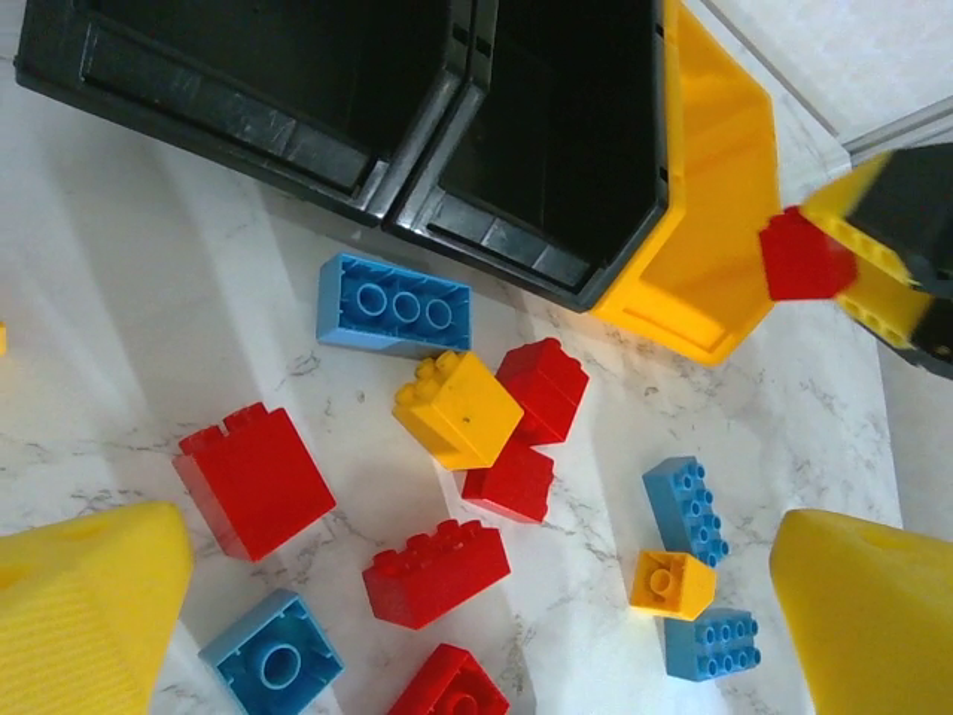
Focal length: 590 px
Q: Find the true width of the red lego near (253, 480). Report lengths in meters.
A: About 0.038 meters across.
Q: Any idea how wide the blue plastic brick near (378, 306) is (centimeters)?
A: I'd estimate 3.6 centimeters.
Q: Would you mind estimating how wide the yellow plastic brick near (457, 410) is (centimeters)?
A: Around 5.1 centimeters across.
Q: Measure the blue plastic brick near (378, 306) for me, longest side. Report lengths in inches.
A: close to 2.6 inches
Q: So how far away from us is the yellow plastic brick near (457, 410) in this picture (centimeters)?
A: Looks like 23.5 centimeters.
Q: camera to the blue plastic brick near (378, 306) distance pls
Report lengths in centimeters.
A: The depth is 23.6 centimeters.
